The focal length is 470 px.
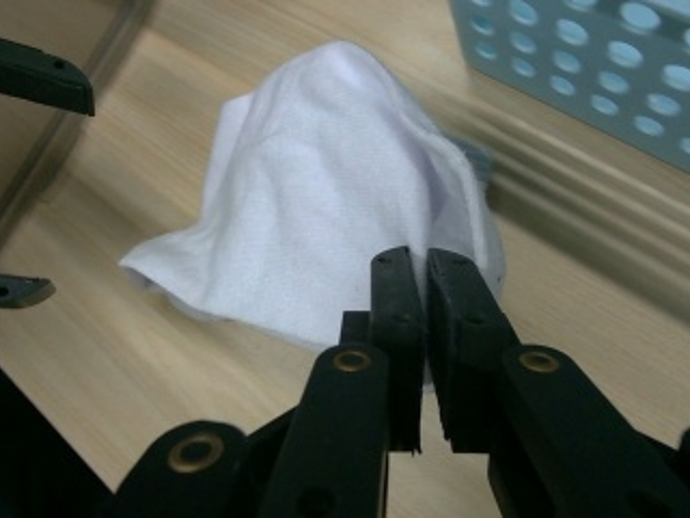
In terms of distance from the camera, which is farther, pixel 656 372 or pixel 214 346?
pixel 214 346

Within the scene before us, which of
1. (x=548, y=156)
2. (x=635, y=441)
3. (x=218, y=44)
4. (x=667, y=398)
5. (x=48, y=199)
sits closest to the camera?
(x=635, y=441)

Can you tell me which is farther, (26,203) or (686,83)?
(26,203)

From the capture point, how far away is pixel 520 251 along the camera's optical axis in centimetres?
17.0

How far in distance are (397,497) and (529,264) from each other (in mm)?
98

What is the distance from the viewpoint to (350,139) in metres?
0.105

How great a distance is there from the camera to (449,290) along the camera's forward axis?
0.078 meters

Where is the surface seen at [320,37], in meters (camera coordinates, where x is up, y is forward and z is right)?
(0.100, 0.213, -0.011)

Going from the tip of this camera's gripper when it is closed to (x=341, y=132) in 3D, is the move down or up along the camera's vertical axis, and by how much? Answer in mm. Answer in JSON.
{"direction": "up", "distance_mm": 35}

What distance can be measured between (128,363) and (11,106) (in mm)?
167

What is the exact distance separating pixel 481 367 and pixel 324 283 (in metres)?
0.045

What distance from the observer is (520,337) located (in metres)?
0.165

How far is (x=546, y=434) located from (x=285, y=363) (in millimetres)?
152

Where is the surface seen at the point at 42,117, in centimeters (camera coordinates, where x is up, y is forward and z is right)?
(7.6, 26.3, -16.3)

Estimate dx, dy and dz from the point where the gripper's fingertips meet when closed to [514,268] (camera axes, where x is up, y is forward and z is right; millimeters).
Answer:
(3, 58, 46)

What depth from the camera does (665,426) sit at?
5.75 inches

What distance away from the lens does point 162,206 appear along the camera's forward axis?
0.228m

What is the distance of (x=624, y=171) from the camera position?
6.35 inches

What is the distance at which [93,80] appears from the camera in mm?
251

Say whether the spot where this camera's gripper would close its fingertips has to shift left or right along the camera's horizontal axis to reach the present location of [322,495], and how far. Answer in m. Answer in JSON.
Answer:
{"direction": "left", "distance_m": 0.019}

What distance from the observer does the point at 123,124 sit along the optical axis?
0.244m

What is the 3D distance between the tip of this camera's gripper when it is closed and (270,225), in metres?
0.037

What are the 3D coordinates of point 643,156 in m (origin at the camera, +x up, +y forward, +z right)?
(0.037, 0.160, 0.107)

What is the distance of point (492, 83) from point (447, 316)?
0.463ft

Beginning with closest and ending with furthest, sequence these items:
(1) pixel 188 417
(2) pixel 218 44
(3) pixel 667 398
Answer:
(3) pixel 667 398 < (1) pixel 188 417 < (2) pixel 218 44

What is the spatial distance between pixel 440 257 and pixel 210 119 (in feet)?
0.563

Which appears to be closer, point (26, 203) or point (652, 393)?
point (652, 393)
